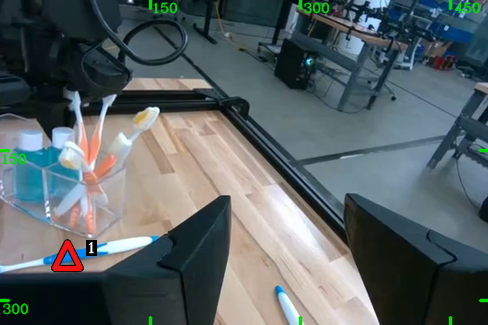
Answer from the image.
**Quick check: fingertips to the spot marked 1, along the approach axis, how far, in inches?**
6.5in along the approach axis.

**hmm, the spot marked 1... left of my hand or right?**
I'm going with left.

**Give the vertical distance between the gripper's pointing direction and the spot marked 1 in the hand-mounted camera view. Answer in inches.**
Approximately 6.1in down.

